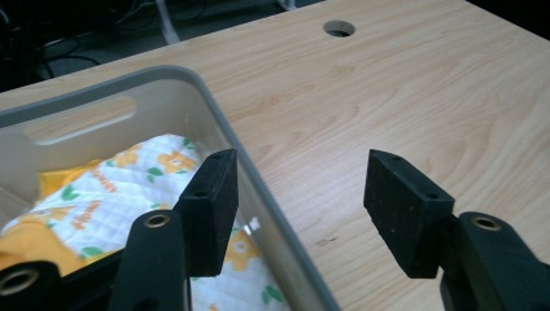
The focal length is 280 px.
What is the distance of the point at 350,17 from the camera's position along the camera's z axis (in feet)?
1.485

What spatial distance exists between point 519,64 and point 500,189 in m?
0.230

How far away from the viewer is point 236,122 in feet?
1.041

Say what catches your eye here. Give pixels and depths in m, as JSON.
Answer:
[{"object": "flowered cloth", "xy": [122, 188], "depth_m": 0.229}, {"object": "bare table", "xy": [402, 83], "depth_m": 0.358}]

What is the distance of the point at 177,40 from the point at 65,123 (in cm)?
140.5

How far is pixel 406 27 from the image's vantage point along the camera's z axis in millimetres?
435

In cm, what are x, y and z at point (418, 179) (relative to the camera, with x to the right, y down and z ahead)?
(4.1, 0.7, 8.0)

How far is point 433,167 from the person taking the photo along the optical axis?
0.282m

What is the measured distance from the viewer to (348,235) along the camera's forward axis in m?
0.241

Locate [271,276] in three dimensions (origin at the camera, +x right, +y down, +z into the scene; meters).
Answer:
(-0.002, 0.084, 0.194)

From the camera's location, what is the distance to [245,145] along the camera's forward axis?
11.74 inches

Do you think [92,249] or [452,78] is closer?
[92,249]

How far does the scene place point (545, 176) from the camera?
0.276m

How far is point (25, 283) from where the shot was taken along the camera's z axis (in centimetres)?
5.4

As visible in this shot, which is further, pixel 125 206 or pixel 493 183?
pixel 493 183

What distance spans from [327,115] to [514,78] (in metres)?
0.263

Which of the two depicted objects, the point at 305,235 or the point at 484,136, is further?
the point at 484,136

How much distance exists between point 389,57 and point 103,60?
149.7 centimetres
